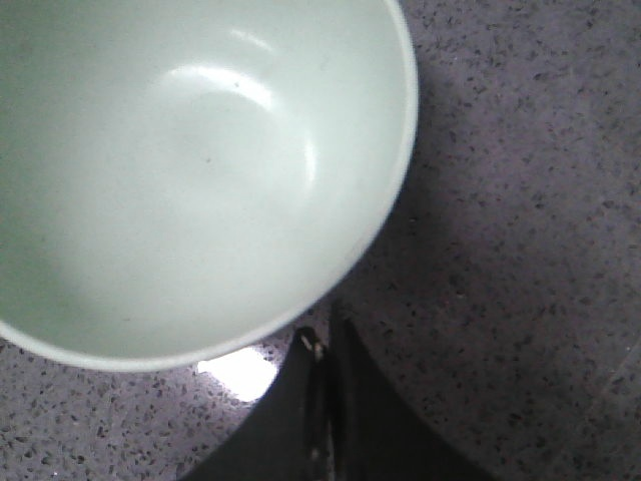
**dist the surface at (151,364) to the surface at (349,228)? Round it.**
About 2 inches.

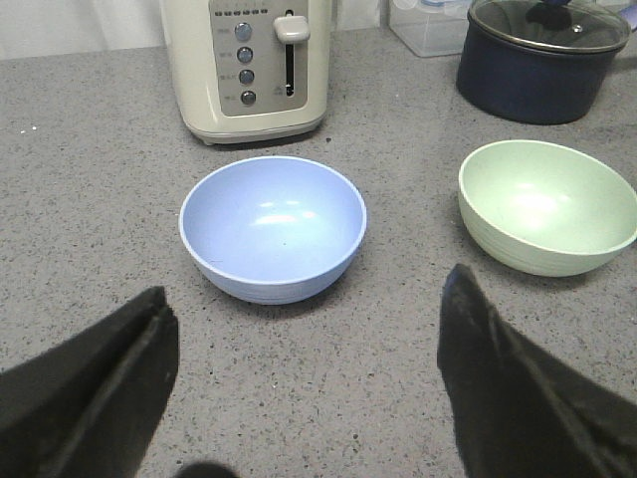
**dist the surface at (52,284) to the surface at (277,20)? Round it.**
About 11 inches.

